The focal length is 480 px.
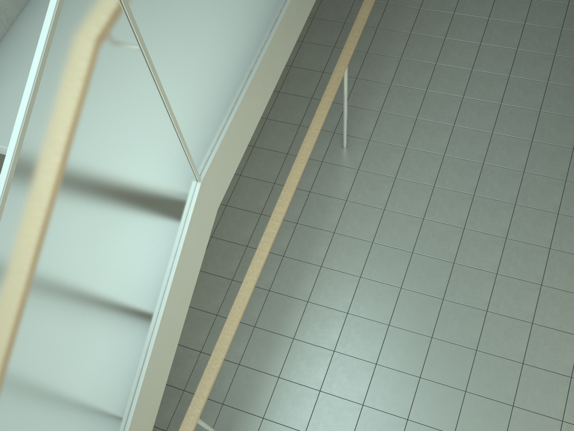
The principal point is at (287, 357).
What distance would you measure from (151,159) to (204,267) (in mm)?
2141

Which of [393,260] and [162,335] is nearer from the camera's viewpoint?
[162,335]

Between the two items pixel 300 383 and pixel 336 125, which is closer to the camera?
pixel 300 383

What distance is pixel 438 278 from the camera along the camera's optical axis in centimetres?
364

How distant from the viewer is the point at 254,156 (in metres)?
4.21

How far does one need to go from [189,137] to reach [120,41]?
0.53 m

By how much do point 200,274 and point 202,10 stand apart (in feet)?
7.29

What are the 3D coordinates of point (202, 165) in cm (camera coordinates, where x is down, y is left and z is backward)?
(-86, 38, -213)

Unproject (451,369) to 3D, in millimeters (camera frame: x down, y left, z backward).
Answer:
(81, -1177, -3406)

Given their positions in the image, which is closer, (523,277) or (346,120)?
(523,277)

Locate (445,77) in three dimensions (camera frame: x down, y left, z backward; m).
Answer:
(-2.51, -1.42, -4.26)

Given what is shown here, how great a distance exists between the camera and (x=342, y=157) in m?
4.10

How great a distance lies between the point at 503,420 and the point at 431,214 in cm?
171

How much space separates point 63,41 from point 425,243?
3.01 meters

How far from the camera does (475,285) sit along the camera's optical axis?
141 inches

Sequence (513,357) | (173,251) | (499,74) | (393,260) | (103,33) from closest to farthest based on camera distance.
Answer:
1. (103,33)
2. (173,251)
3. (513,357)
4. (393,260)
5. (499,74)

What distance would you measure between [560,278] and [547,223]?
483mm

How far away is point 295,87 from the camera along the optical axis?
4.41 meters

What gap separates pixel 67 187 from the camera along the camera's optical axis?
55.7 inches

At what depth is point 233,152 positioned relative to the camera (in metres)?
2.35

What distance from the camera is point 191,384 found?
3584 millimetres

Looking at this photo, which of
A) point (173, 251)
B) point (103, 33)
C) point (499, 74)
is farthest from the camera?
point (499, 74)

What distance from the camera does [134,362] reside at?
2.08 metres
